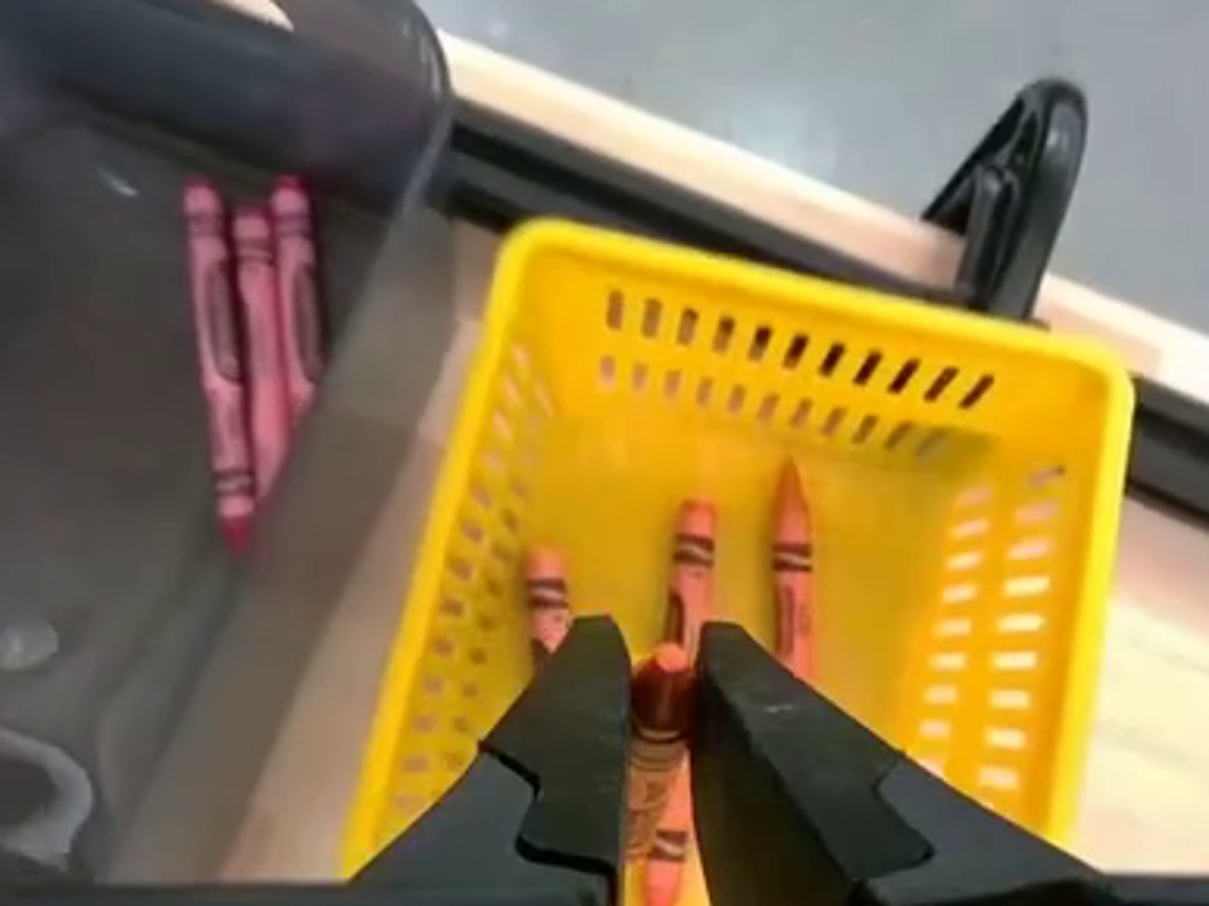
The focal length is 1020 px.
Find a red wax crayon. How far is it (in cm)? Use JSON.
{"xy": [213, 326], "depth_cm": 22.4}
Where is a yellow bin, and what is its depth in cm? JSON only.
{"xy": [679, 363], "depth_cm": 20.9}
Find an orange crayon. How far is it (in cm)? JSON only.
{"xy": [791, 504], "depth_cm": 22.1}
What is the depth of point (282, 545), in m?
0.18
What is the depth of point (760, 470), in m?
0.23
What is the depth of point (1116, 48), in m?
1.16
